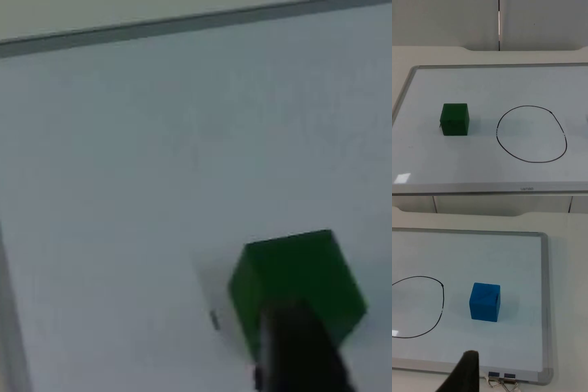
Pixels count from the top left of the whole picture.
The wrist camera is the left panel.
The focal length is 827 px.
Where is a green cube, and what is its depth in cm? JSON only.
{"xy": [297, 289], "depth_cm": 41.8}
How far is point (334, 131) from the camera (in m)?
0.557
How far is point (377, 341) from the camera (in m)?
0.463
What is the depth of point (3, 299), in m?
0.461
